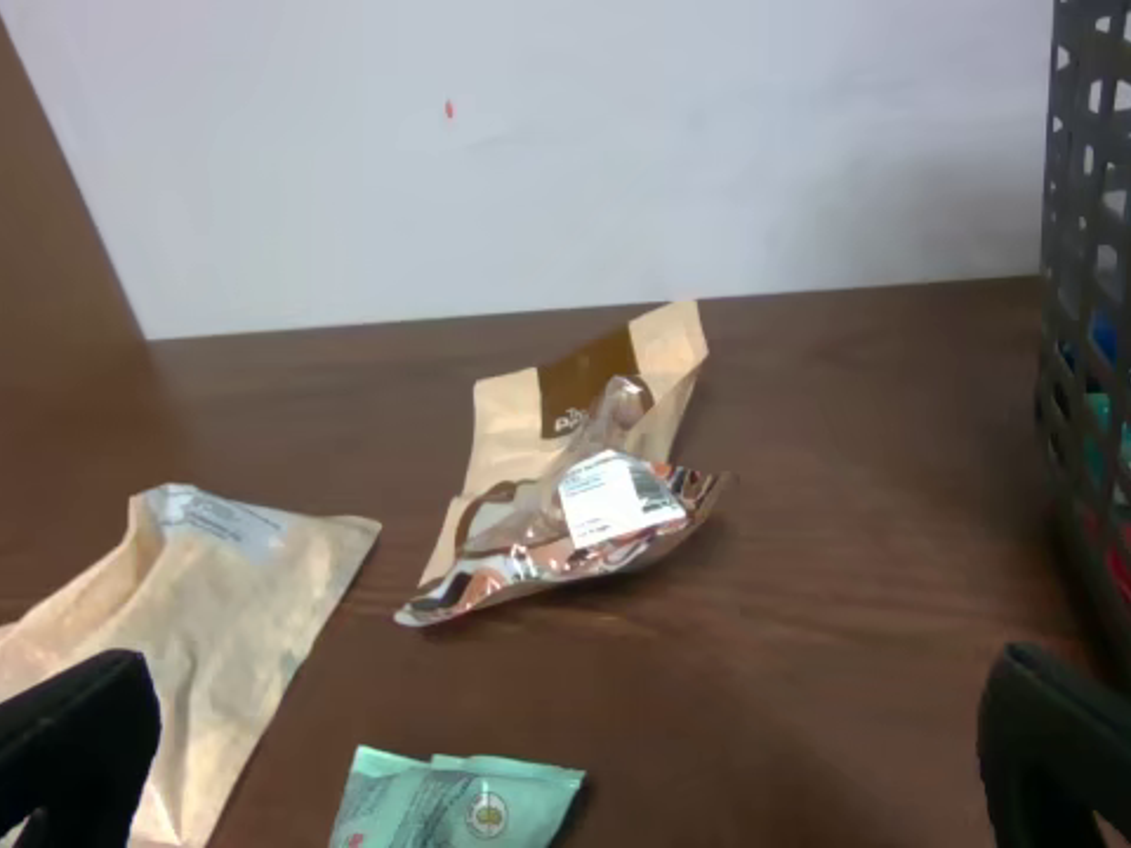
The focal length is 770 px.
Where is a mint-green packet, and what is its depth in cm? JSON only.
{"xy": [453, 802], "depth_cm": 23.3}
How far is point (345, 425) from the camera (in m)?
0.536
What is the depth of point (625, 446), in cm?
39.2
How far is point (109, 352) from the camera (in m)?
0.711
